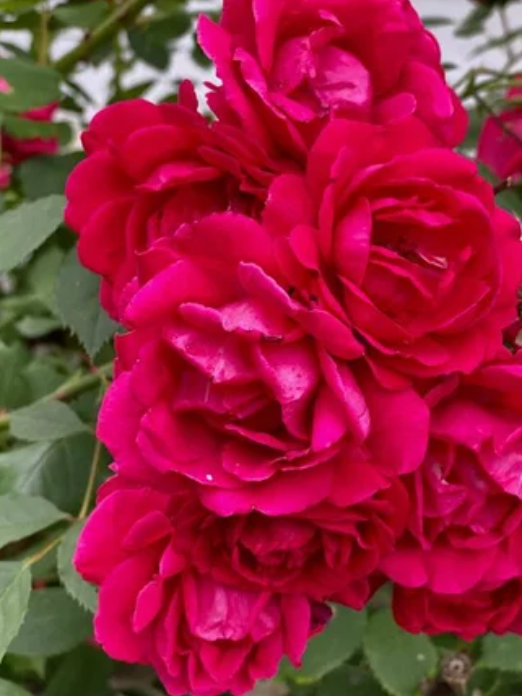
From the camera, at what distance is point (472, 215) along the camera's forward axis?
313 mm

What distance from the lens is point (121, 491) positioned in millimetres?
350

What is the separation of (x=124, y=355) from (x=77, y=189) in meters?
0.10

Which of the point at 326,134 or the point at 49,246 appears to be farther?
the point at 49,246

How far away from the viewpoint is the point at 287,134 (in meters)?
0.33

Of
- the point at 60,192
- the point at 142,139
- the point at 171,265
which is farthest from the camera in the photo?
the point at 60,192

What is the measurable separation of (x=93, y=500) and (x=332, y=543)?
27 cm

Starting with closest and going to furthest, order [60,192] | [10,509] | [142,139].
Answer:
[142,139], [10,509], [60,192]

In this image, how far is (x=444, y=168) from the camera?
12.4 inches

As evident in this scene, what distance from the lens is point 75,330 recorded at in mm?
497

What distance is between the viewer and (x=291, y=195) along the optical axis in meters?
0.31

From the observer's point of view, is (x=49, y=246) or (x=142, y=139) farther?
(x=49, y=246)

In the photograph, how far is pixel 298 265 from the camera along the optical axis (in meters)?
0.30

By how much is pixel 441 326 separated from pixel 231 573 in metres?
0.10

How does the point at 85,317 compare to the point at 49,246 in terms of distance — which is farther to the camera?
the point at 49,246

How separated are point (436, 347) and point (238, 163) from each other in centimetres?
9

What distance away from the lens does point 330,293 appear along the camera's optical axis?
0.30 m

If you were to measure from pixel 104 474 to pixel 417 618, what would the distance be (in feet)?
0.82

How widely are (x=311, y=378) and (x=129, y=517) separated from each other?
0.10 meters

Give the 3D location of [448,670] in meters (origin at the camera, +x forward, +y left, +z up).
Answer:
(0.54, -0.10, -0.17)

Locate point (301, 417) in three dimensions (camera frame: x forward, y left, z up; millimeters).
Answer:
(303, -12, -21)

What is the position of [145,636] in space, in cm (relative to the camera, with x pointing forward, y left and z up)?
(35, 4, -10)

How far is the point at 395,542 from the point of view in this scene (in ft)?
1.11
